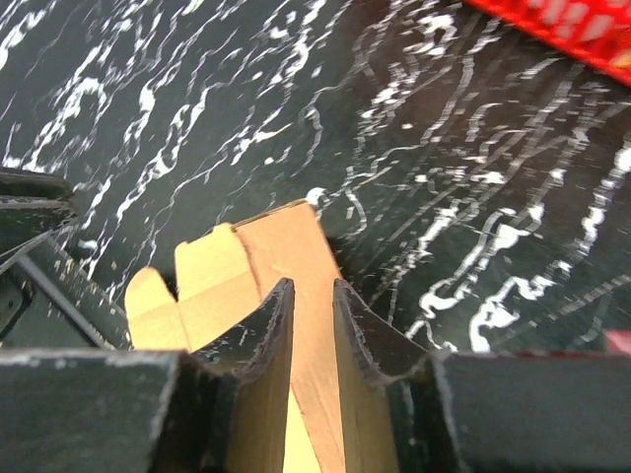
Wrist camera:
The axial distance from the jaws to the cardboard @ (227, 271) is 0.115 m.
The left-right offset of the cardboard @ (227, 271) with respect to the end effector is 0.078 m left.
